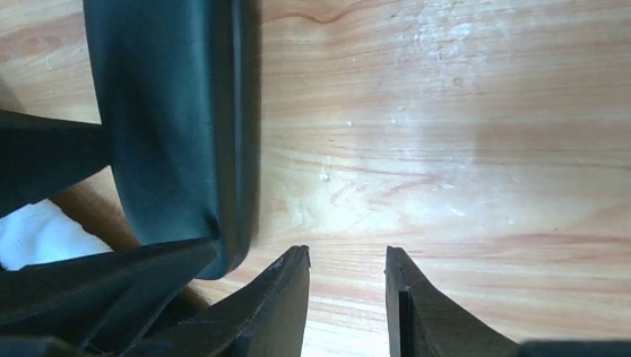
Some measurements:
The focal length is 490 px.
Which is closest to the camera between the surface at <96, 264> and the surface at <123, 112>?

surface at <96, 264>

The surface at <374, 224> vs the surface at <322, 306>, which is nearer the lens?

surface at <374, 224>

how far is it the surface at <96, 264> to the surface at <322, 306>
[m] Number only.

0.114

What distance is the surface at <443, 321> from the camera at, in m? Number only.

0.084

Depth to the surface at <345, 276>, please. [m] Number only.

0.226

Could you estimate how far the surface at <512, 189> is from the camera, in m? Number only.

0.159

